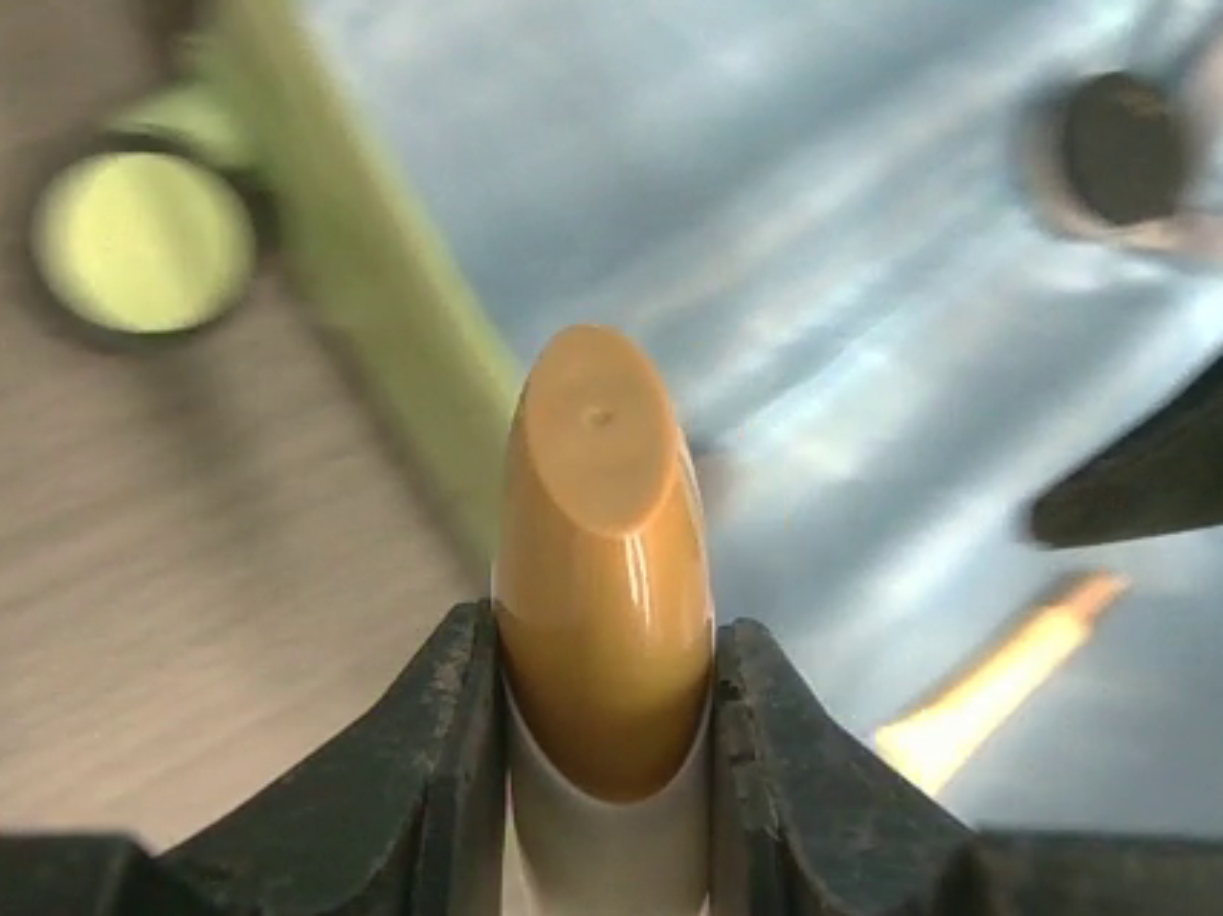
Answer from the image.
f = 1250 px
How wide should I open the fingers to get around the wheel at column 144, row 234? Round it. -> I'd put it at 5 centimeters.
Is the wheel at column 144, row 234 nearer to the camera than the black disc, or the other way round? -> The wheel is the nearer one.
